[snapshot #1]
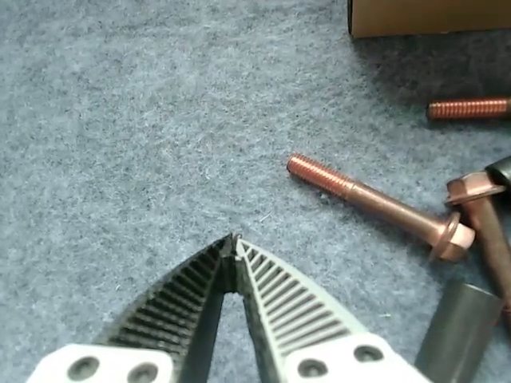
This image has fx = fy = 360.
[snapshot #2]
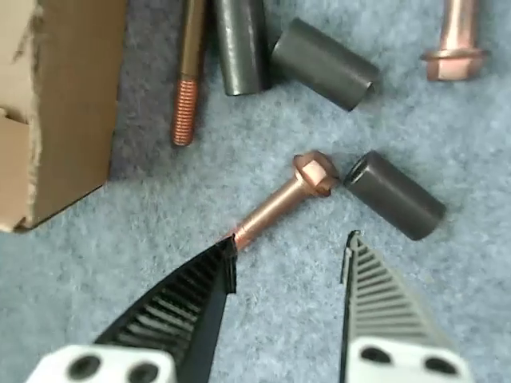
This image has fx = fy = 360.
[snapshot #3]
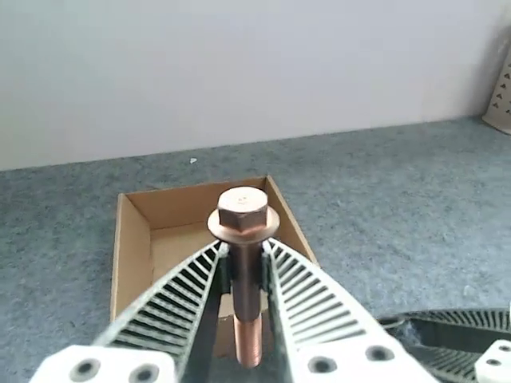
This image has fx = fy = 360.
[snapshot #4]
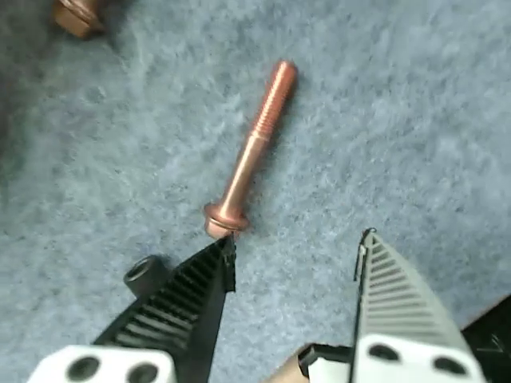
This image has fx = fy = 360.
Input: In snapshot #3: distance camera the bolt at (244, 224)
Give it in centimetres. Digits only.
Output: 10.0
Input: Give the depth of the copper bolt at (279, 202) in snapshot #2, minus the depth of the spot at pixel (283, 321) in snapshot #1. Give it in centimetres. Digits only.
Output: 5.8
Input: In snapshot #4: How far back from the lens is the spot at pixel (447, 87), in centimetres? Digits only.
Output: 13.6
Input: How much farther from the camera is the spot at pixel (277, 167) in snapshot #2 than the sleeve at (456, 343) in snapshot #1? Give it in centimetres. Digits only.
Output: 3.2
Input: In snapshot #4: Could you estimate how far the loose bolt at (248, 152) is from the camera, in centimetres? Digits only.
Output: 14.0
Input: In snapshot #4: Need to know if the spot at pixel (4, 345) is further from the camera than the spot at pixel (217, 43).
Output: yes
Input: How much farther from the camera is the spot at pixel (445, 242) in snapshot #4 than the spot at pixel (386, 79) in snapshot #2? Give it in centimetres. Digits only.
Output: 2.7
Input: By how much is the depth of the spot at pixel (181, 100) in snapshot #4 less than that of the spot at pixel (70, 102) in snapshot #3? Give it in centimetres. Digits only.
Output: 28.7
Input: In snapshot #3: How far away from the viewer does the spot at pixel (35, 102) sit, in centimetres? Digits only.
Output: 41.9
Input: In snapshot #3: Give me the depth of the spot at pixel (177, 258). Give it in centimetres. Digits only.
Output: 34.2
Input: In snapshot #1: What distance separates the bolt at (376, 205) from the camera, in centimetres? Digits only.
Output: 14.0
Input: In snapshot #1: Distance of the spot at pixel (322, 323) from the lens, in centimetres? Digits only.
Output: 8.6
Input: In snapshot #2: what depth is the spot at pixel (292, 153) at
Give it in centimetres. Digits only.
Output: 14.7
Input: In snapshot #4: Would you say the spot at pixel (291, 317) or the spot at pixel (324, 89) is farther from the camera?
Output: spot at pixel (291, 317)
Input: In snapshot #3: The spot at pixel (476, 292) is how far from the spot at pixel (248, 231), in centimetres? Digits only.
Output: 30.9
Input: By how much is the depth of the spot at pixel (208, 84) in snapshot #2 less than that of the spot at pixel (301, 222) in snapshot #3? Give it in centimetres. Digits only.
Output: 24.6
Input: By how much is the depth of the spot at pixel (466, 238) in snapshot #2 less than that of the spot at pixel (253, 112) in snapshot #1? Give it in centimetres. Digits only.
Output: 2.6
